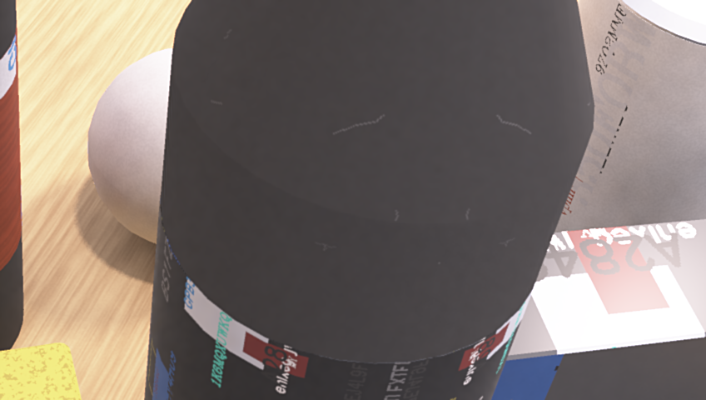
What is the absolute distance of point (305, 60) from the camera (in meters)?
0.201

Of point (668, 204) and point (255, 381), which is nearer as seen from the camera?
point (255, 381)

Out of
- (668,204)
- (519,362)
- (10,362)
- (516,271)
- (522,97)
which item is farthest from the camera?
(668,204)

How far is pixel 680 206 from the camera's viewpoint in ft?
1.459

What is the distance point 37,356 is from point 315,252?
17.8cm

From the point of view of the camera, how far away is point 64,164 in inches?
18.43

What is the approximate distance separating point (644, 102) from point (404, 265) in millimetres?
223

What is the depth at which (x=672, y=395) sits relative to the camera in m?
0.337

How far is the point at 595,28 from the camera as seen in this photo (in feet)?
1.382

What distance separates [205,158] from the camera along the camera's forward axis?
0.218 meters

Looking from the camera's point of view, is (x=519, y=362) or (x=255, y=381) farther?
(x=519, y=362)

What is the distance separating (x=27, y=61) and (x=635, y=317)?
280 millimetres

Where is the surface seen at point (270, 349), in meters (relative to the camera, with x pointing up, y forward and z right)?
(-0.027, 0.234, -0.015)

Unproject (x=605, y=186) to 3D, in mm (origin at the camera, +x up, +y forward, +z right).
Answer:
(5, 444, 85)

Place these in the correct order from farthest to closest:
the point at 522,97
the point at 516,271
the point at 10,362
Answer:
the point at 10,362 > the point at 516,271 > the point at 522,97

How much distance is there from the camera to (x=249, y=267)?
0.734ft

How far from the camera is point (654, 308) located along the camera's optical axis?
323 mm

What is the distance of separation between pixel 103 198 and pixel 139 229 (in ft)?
0.052

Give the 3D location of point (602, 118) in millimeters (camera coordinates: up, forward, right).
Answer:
(27, 431, 82)

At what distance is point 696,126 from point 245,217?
240 millimetres

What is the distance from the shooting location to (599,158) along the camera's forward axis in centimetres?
44.0

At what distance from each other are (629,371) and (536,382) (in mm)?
25
